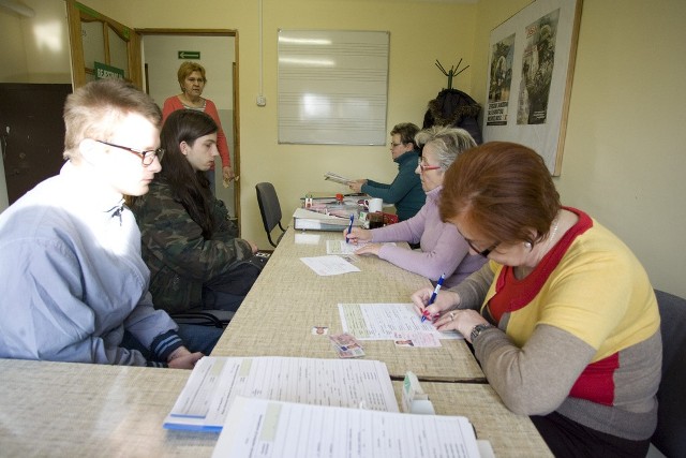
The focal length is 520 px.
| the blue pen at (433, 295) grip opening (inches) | 0.4 |
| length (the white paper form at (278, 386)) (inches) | 10.9 |
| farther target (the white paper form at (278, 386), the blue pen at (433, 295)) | blue pen |
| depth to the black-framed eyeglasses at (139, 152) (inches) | 36.7 |
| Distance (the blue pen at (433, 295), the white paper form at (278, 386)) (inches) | 15.7 |
